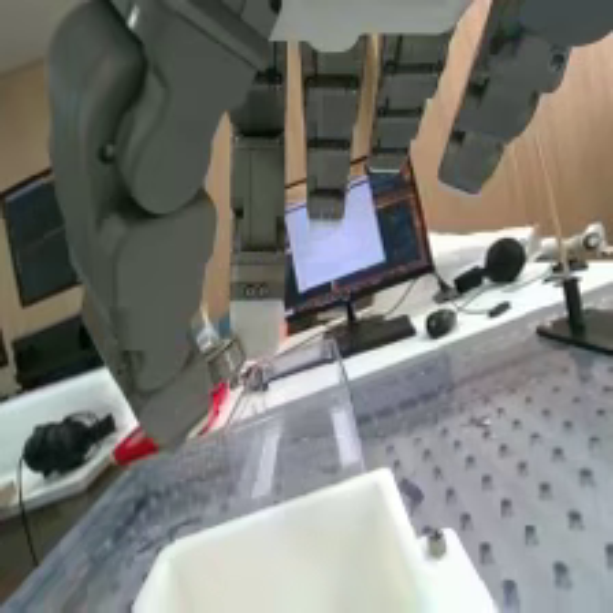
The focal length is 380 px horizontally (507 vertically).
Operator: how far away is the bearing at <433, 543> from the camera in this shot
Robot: approx. 17.9 cm
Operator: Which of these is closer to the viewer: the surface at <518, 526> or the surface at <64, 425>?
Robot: the surface at <518, 526>
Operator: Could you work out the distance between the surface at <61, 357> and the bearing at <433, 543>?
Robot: approx. 122.5 cm
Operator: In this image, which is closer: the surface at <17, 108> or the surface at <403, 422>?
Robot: the surface at <403, 422>
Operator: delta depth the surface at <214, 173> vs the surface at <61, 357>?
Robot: approx. 165.6 cm
